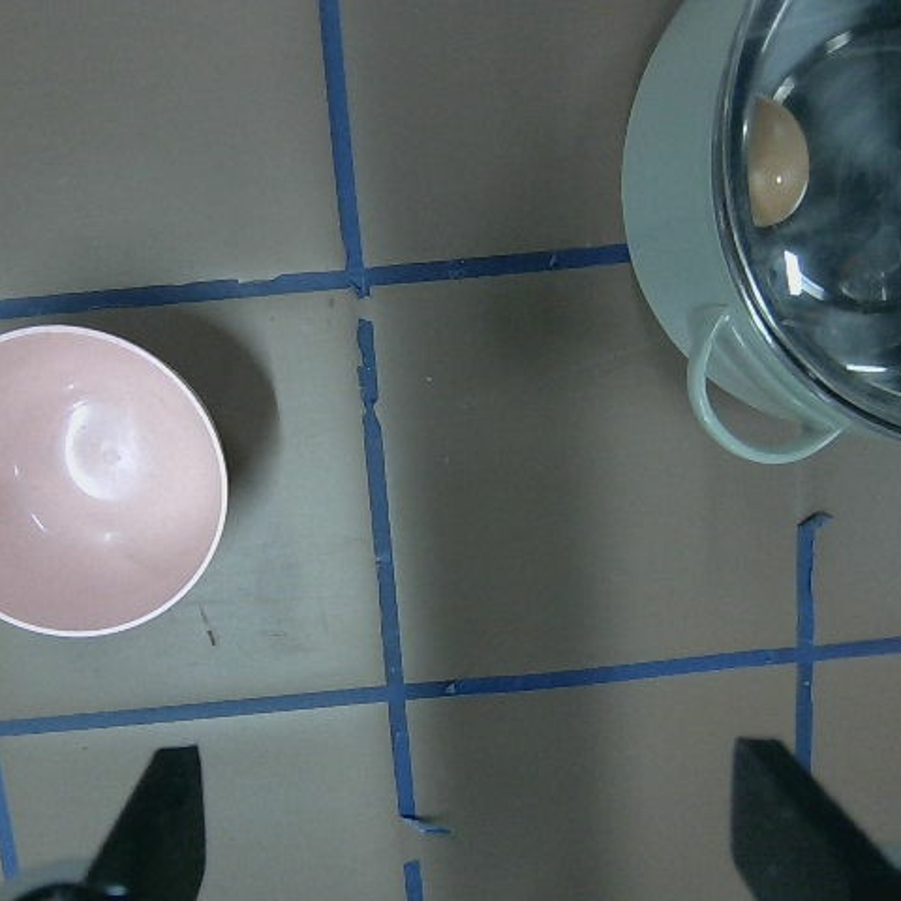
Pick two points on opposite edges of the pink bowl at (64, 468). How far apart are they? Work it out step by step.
True size ≈ 14.7 cm
Edges: (66, 327), (66, 635)
Size in the image = 635 - 327 = 308 px
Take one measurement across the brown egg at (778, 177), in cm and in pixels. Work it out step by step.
True size ≈ 5.2 cm
Edges: (778, 104), (778, 222)
Size in the image = 222 - 104 = 118 px
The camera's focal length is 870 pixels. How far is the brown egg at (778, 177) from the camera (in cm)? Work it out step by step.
Depth = focal length × true size / size in the image = 870 × 5.2 / 118 = 38.3 cm
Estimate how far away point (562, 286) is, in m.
0.459
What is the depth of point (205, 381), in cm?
46.5
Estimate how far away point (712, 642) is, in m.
0.502
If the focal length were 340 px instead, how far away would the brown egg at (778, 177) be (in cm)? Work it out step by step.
Depth = focal length × true size / size in the image = 340 × 5.2 / 118 = 15.0 cm
